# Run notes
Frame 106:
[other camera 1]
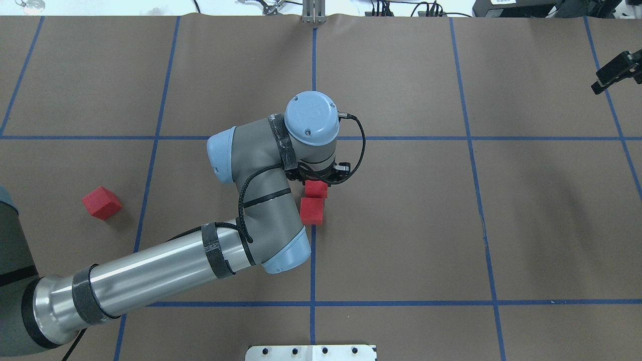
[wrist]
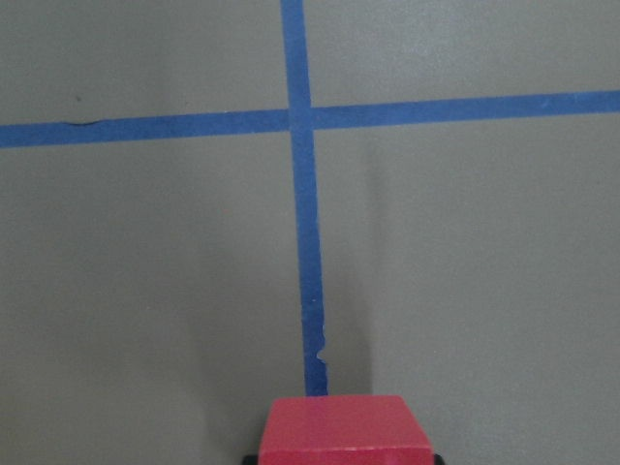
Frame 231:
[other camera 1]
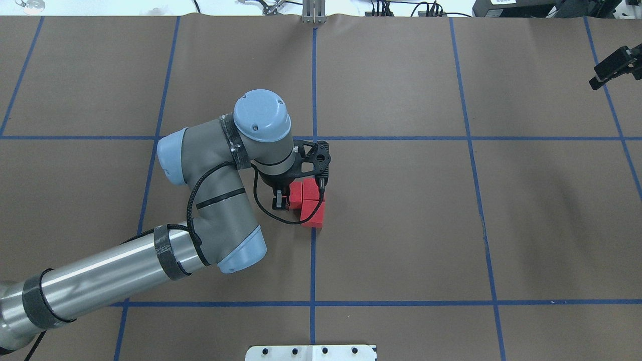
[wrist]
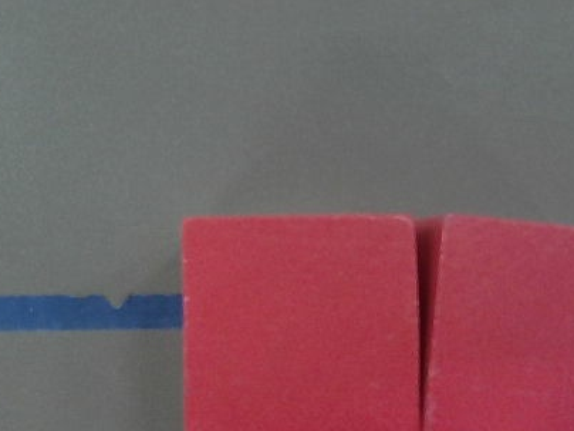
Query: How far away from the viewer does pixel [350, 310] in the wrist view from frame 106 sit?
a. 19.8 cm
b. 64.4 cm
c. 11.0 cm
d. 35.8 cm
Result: a. 19.8 cm
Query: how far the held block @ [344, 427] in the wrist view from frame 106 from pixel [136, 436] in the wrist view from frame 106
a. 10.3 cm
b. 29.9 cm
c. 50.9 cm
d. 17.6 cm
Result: a. 10.3 cm
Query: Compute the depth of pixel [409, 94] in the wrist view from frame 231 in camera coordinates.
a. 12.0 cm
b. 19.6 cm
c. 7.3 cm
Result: b. 19.6 cm
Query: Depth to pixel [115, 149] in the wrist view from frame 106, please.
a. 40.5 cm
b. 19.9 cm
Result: b. 19.9 cm
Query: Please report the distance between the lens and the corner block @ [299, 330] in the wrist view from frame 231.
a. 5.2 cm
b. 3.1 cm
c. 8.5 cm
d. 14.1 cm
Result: d. 14.1 cm
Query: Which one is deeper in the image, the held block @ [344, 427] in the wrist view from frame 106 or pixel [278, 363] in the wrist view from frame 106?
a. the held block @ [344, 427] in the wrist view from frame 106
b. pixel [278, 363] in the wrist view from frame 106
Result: b. pixel [278, 363] in the wrist view from frame 106
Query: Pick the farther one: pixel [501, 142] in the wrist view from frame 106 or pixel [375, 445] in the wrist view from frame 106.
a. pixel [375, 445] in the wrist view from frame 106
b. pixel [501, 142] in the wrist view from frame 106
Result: b. pixel [501, 142] in the wrist view from frame 106
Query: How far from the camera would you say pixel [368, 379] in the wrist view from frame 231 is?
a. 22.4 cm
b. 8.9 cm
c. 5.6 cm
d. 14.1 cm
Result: d. 14.1 cm
